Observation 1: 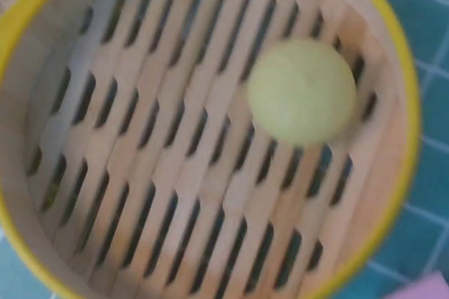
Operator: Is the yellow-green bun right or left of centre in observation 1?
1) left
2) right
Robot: 2) right
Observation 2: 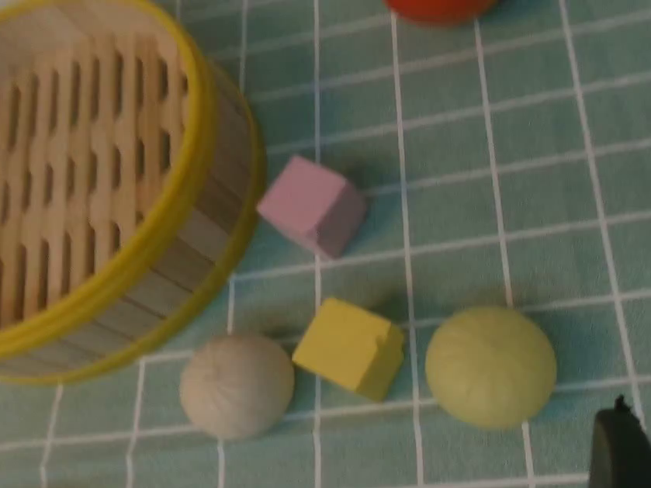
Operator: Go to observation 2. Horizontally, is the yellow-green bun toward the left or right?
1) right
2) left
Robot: 1) right
